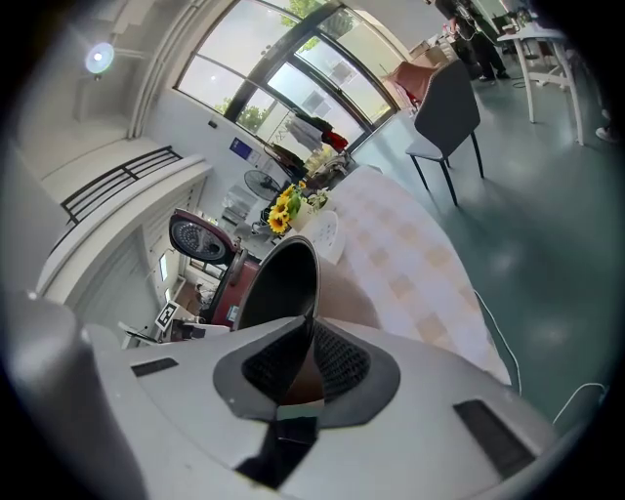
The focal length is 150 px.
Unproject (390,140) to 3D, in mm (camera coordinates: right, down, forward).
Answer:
(1230, -1700, 1884)

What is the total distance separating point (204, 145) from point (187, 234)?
340.7 centimetres

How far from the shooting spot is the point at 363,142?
2639mm

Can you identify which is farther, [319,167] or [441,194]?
[319,167]

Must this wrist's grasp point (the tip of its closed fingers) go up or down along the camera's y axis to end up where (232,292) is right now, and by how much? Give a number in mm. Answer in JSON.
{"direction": "down", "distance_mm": 77}

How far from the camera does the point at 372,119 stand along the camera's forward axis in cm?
235.2

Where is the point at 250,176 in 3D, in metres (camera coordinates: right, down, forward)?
(-1.096, -1.260, 2.366)

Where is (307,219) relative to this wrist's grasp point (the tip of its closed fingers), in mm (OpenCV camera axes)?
(-12, -156, 428)

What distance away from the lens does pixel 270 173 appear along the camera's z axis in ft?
9.540

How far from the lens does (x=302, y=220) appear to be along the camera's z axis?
1.739 ft

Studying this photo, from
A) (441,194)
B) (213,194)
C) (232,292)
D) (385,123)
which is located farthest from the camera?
(213,194)

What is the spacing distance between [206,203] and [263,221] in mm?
2675

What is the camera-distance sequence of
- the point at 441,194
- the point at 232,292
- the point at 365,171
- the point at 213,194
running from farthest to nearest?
the point at 213,194, the point at 441,194, the point at 365,171, the point at 232,292

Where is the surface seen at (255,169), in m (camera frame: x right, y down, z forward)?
(-1.219, -1.668, 2.842)

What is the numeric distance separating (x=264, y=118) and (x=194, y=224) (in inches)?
126.96

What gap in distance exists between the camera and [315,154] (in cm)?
278.5

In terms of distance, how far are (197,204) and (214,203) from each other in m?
0.539

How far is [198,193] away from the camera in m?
3.073

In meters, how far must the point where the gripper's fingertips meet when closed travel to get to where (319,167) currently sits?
3.275

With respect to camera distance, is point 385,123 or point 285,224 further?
point 385,123

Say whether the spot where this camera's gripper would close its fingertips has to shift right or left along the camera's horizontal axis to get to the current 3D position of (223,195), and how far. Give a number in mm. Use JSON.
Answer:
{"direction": "left", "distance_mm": 2182}

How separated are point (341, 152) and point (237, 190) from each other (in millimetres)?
2379

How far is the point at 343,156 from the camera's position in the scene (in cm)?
255.4

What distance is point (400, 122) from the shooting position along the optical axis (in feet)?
6.091

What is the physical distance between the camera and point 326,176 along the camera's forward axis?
9.141 feet

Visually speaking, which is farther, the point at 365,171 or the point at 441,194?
the point at 441,194

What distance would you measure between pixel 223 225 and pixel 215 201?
69.0 centimetres
